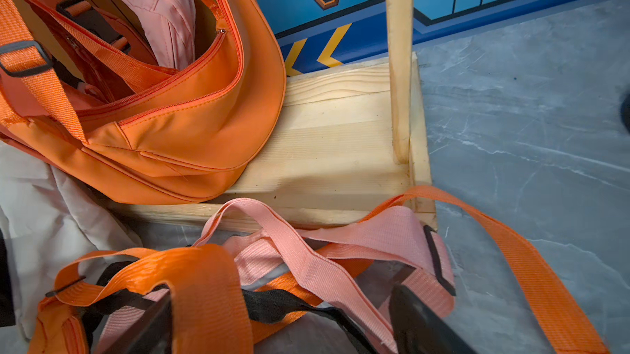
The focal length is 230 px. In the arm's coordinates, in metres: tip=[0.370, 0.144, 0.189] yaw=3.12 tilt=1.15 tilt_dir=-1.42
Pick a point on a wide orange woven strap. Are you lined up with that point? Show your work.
Wide orange woven strap: pixel (49, 96)
Going straight down, the gripper lands at: (350, 329)
Offset right in the picture ≈ -0.196 m
Offset up in the picture ≈ 0.146 m
Picture right, in the arm's axes = (cos(yaw), sin(yaw)) = (cos(3.12), sin(3.12)) = (-1.000, 0.022)
Picture up, in the arm's axes = (-sin(yaw), cos(yaw)) = (-0.022, -1.000)
Move = offset right × picture right + offset up × picture up = -0.196 × (-1.000, 0.022) + 0.146 × (-0.022, -1.000) = (0.193, -0.150) m
New position = tip + move = (0.370, 0.144) + (0.193, -0.150) = (0.563, -0.006) m
Length of the move = √(0.193² + (-0.150)²) = 0.244 m
Lined up (within 0.02 m)? 0.244 ≥ 0.02, so no
